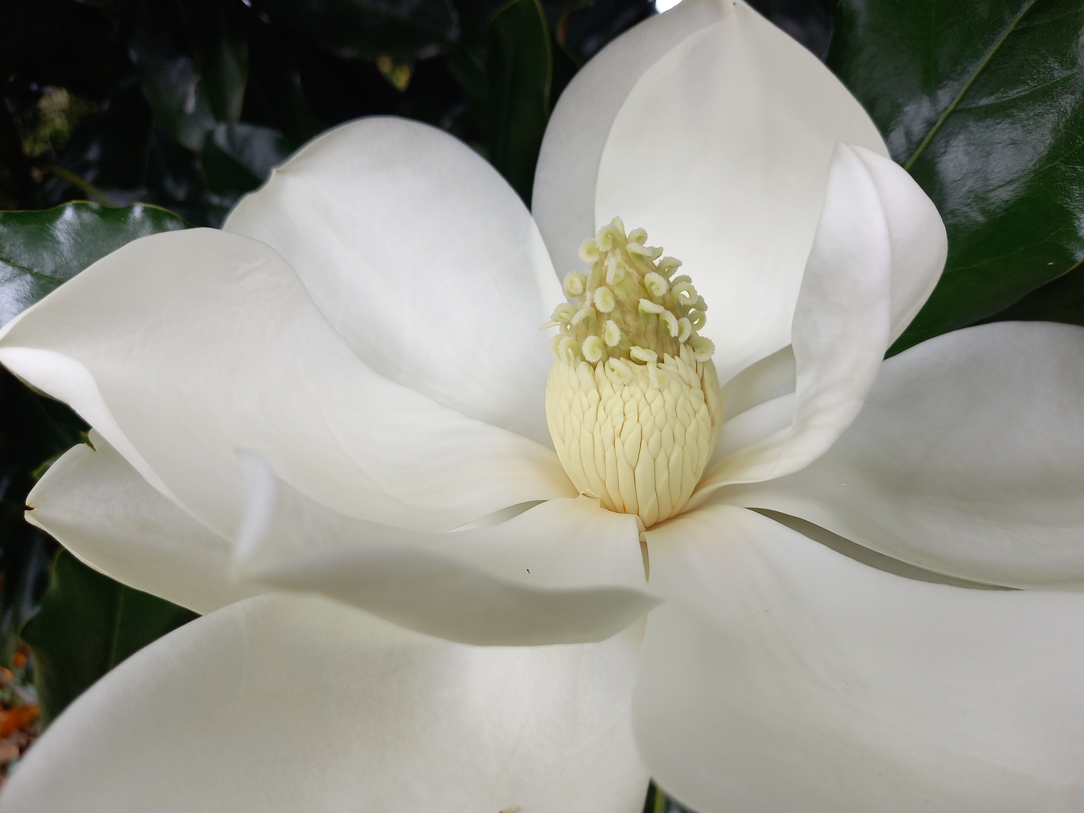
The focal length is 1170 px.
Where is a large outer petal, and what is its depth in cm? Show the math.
Position in the image: (455, 567)
Edge pixels: (241, 541), (657, 600)
Span in pixels = √((657 - 241)² + (600 - 541)²) = 420 px
Physical span ≈ 5.0 cm
Distance from the camera = focal length × physical span / span in pixels = 1170 × 5.0 / 420 = 13.9 cm
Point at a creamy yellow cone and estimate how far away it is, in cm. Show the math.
Position in the image: (633, 378)
Edge pixels: (618, 218), (646, 526)
Span in pixels = √((646 - 618)² + (526 - 218)²) = 309 px
Physical span ≈ 5.0 cm
Distance from the camera = focal length × physical span / span in pixels = 1170 × 5.0 / 309 = 18.9 cm
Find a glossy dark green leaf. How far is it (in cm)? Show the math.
Position in the image: (89, 630)
Edge pixels: (35, 676), (148, 593)
Span in pixels = √((148 - 35)² + (676 - 593)²) = 140 px
Physical span ≈ 2.5 cm
Distance from the camera = focal length × physical span / span in pixels = 1170 × 2.5 / 140 = 20.9 cm
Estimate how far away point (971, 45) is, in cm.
20.6
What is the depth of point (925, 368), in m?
0.183
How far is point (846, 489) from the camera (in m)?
0.183
